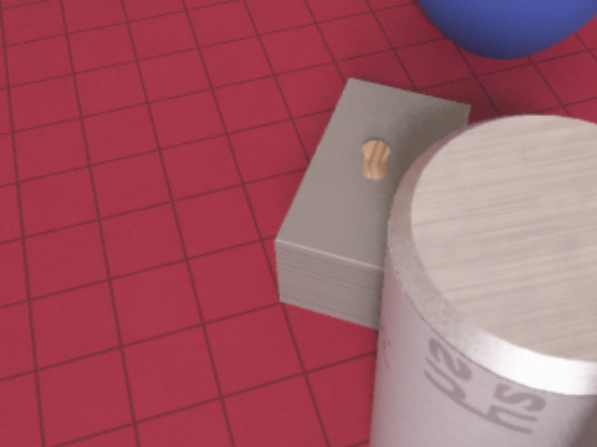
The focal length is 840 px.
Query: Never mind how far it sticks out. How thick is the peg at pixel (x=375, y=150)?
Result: Roughly 9 mm.
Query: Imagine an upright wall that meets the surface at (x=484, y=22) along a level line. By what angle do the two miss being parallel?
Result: Roughly 17°.
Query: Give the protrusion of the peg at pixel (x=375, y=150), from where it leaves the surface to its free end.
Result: Roughly 9 mm.
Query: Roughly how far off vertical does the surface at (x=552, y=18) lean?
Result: Roughly 13°.
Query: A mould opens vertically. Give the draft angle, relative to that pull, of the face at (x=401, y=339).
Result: Roughly 0°.
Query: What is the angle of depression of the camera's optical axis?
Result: Roughly 54°.
